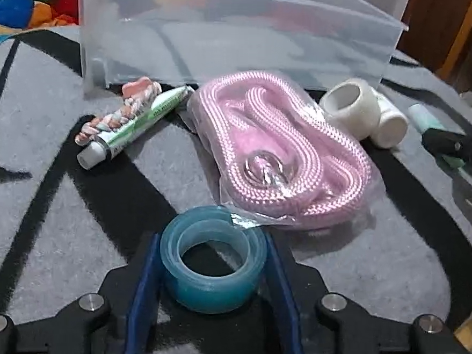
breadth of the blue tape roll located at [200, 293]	37 mm.
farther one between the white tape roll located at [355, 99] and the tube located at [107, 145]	The white tape roll.
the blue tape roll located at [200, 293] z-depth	103 mm.
